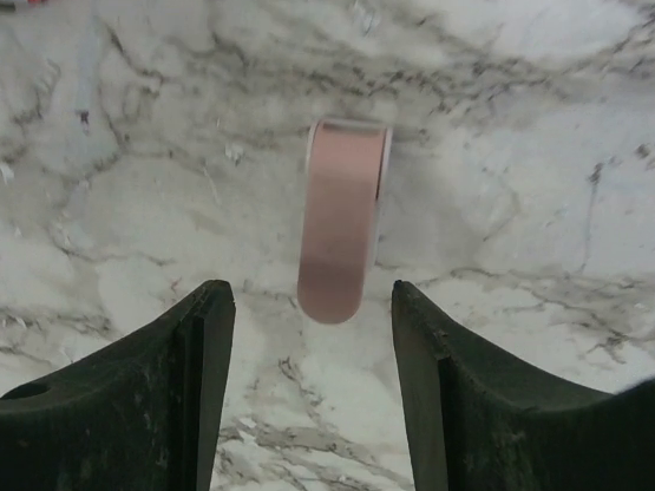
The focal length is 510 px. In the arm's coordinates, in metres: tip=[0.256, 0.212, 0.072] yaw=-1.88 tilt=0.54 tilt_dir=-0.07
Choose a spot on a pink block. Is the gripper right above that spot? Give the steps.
Pink block: at (341, 222)
Spot straight below the gripper: (322, 262)
Offset right in the picture: about 0.006 m
Offset up in the picture: about 0.014 m
Picture right, in the arm's axes = (cos(yaw), sin(yaw)) = (cos(-1.88), sin(-1.88)) = (-0.304, -0.953)
Picture up, in the arm's axes = (-sin(yaw), cos(yaw)) = (0.953, -0.304)
Move = offset right * picture right + offset up * picture up = 0.006 * (-0.304, -0.953) + 0.014 * (0.953, -0.304) = (0.012, -0.010) m
Target = tip + move = (0.256, 0.212) + (0.012, -0.010) = (0.268, 0.202) m
Length of the move = sqrt(0.012^2 + (-0.010)^2) = 0.016 m
Lined up (within 0.02 m)? 0.016 < 0.02, so yes
